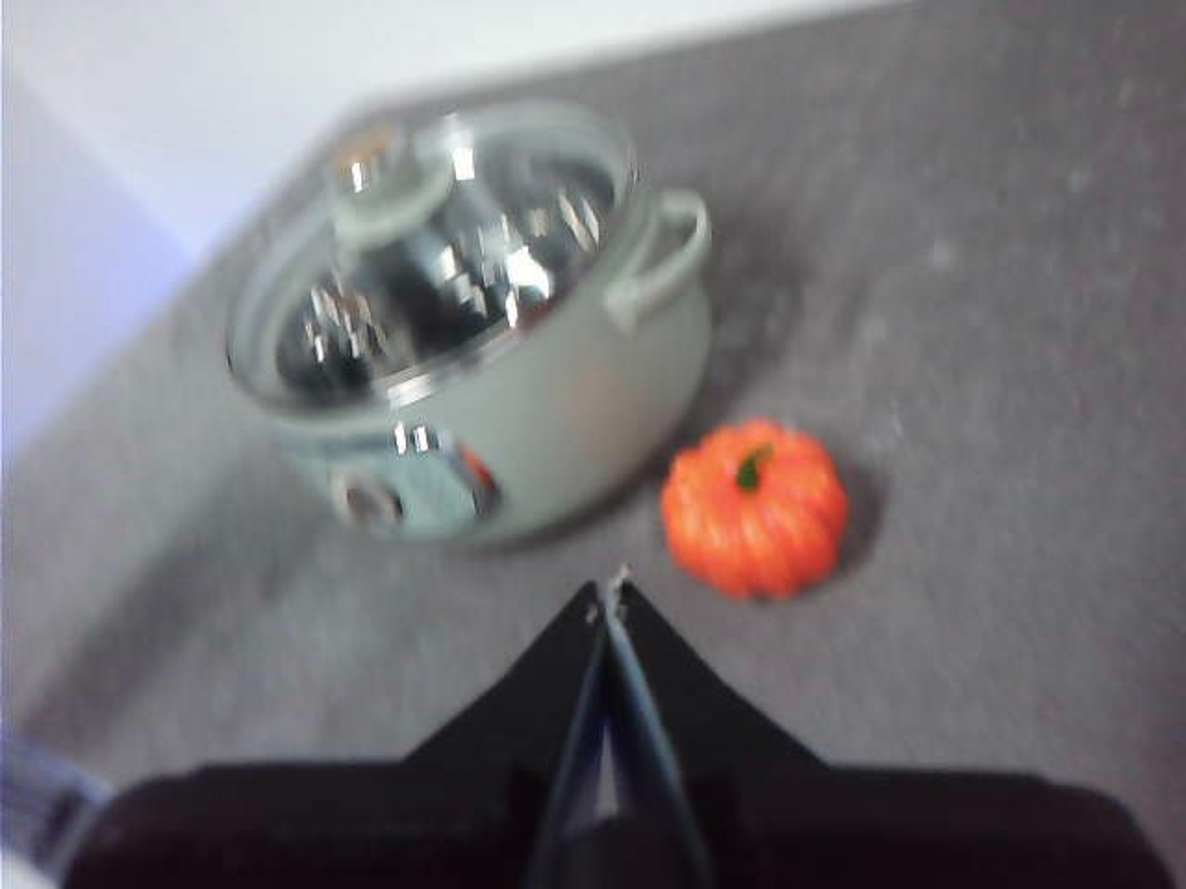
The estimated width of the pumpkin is 82mm.
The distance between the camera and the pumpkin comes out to 354mm.
